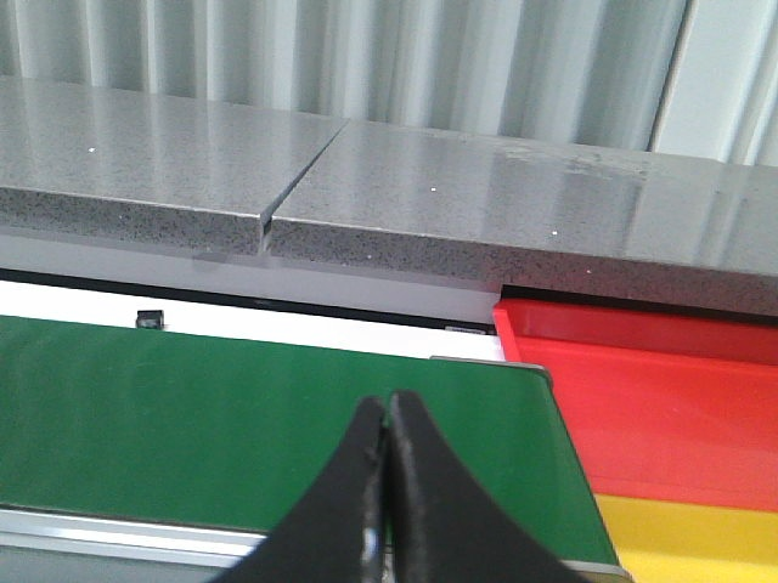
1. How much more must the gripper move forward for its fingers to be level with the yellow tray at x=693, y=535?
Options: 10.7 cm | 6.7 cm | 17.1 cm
17.1 cm
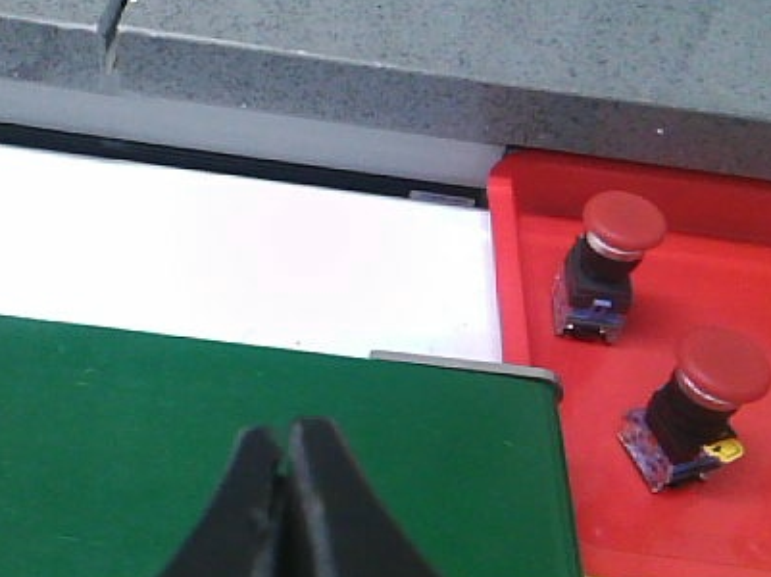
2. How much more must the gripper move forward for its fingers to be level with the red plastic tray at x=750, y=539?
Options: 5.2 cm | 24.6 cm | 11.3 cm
24.6 cm
